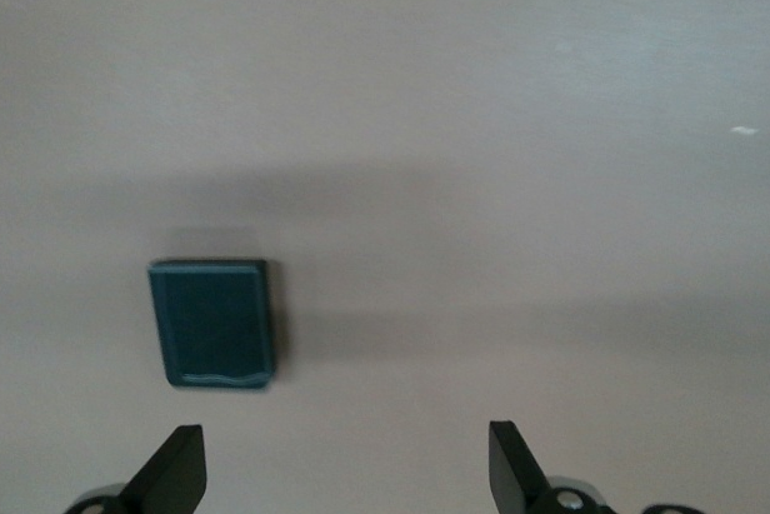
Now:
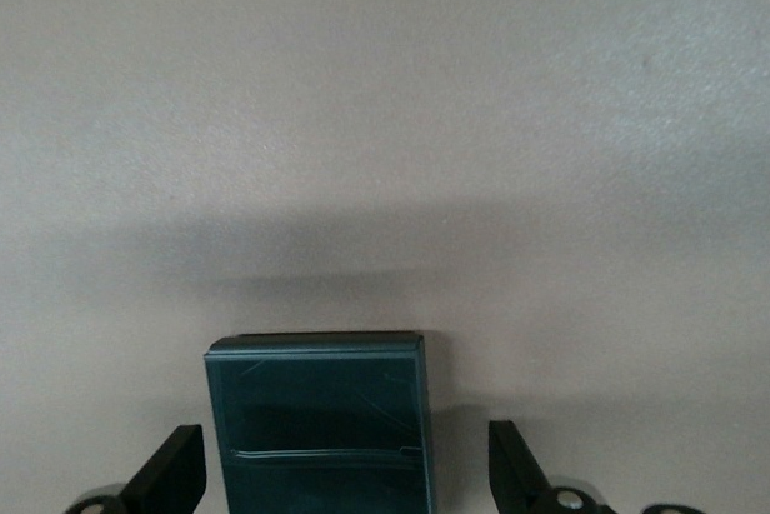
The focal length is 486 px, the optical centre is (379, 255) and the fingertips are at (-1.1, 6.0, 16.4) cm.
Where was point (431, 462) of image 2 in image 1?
[271, 334]
